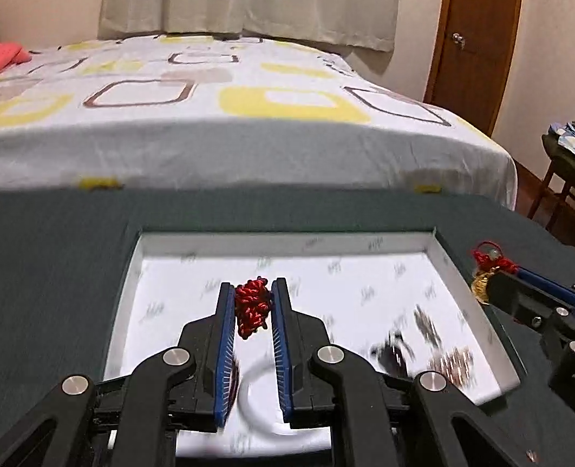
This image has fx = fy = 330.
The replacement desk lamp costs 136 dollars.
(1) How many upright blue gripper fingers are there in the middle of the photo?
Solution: There are two upright blue fingers in the middle.
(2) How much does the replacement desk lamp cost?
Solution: 136 dollars
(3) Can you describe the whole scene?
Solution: A gripper with dark arms and blue fingers reaches over a white rectangular surface set on a dark green one, with something red at its fingertips. Part of another dark mechanism with a red tangle shows at the right edge. Behind is what looks like a bed with a white, yellow and brown patterned cover, and brown wood stands at the upper right.
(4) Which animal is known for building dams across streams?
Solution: The beaver is known for building dams across streams.
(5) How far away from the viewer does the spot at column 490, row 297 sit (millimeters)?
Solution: 154
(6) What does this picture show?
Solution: It shows a robotic gripper over a white rectangular surface in a room with a patterned bed-like surface behind it.
